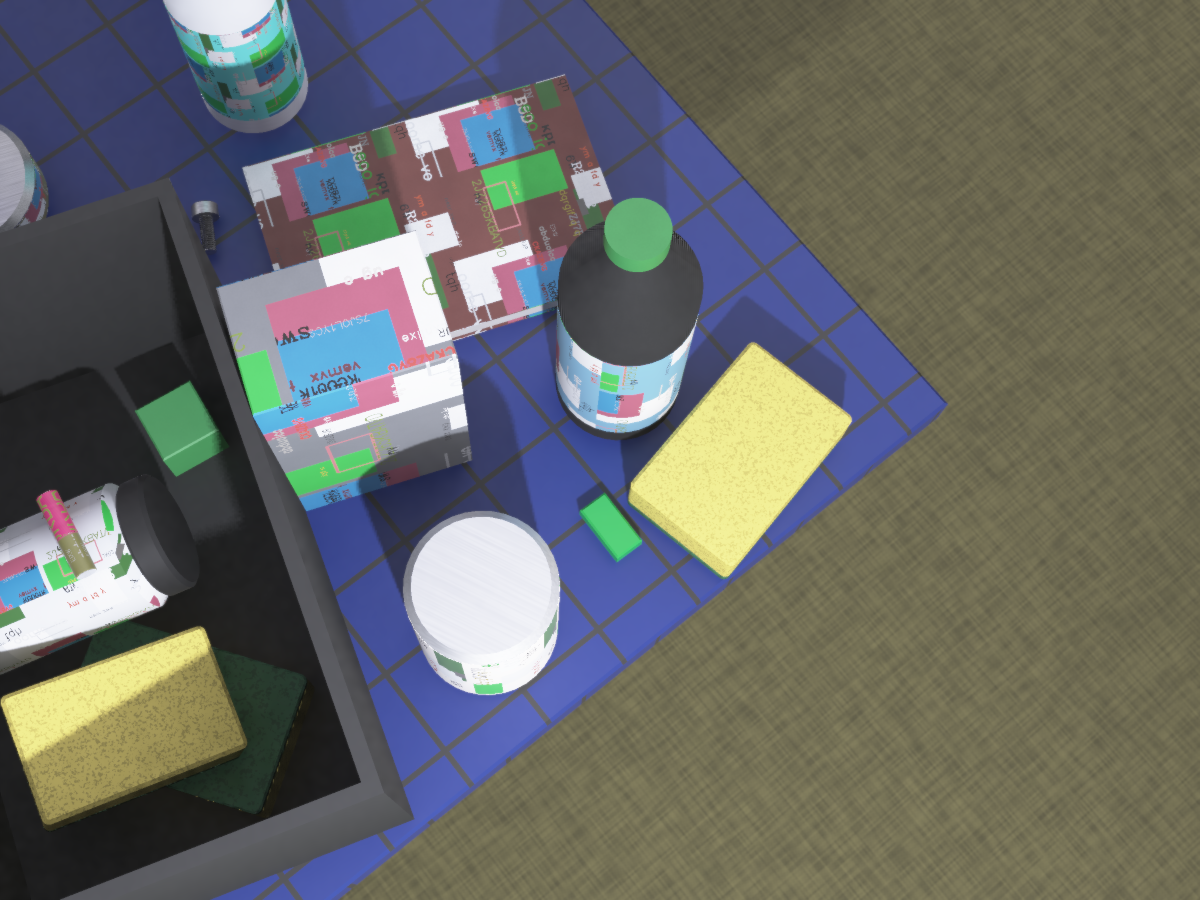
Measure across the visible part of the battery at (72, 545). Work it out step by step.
Physical size ≈ 4.6 cm
Edges: (44, 492), (88, 576)
Size in the image = √((88 - 44)² + (576 - 492)²) = 95 px
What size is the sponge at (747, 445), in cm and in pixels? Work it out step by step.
Physical size ≈ 11.1 cm
Edges: (672, 539), (802, 379)
Size in the image = √((802 - 672)² + (539 - 379)²) = 206 px
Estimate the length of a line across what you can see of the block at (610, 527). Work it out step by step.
Physical size ≈ 3.4 cm
Edges: (591, 502), (629, 551)
Size in the image = √((629 - 591)² + (551 - 502)²) = 62 px
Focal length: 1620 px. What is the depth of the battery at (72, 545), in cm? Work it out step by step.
Depth = focal length × physical size / size in the image = 1620 × 4.6 / 95 = 78.4 cm
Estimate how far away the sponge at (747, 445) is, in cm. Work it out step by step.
Depth = focal length × physical size / size in the image = 1620 × 11.1 / 206 = 87.3 cm
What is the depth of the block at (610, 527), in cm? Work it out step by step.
Depth = focal length × physical size / size in the image = 1620 × 3.4 / 62 = 88.8 cm
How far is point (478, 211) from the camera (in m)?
0.918
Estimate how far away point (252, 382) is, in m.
0.720
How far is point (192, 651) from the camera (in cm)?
77.8
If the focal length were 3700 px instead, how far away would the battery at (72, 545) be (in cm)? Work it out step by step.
Depth = focal length × physical size / size in the image = 3700 × 4.6 / 95 = 179.2 cm
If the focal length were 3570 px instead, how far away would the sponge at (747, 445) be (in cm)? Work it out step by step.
Depth = focal length × physical size / size in the image = 3570 × 11.1 / 206 = 192.4 cm
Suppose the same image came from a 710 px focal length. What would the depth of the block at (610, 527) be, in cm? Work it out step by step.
Depth = focal length × physical size / size in the image = 710 × 3.4 / 62 = 38.9 cm
